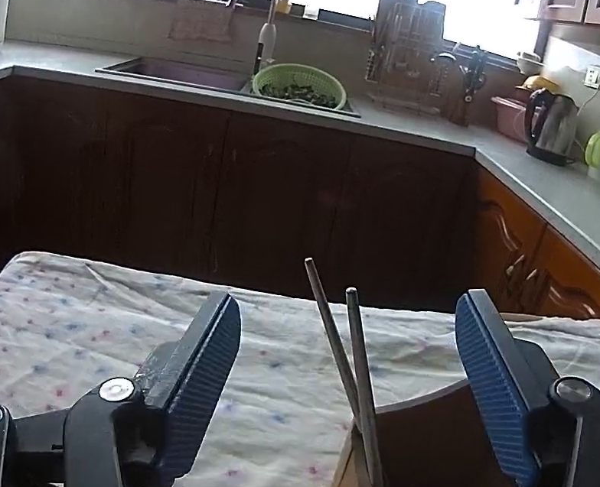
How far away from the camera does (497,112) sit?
166.4cm

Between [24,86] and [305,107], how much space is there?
0.86 meters

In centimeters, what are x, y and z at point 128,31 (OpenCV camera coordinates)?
(-69.6, -81.0, 164.7)

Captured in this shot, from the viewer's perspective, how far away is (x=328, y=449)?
34.7 cm

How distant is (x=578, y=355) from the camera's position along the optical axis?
0.49m

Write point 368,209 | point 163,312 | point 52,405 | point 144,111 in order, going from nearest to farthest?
point 52,405, point 163,312, point 144,111, point 368,209

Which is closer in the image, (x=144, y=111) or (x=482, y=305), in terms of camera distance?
(x=482, y=305)

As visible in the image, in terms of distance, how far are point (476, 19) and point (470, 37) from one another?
8.8cm

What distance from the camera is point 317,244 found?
4.683 ft

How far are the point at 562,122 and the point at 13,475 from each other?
1585mm

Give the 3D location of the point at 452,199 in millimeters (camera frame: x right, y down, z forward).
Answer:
(452, -126, 1349)

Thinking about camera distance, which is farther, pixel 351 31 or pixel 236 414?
pixel 351 31

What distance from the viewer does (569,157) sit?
1374 millimetres

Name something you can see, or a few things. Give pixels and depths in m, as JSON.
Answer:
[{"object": "cloth-covered table", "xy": [60, 365], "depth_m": 0.361}, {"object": "kettle", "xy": [552, 128], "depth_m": 1.321}, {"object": "green colander", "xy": [301, 76], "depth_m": 1.524}]

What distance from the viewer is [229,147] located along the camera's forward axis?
1290mm

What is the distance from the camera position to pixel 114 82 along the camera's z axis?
119.4 cm

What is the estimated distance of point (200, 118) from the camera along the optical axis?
1249mm

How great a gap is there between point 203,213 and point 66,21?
42.87 inches
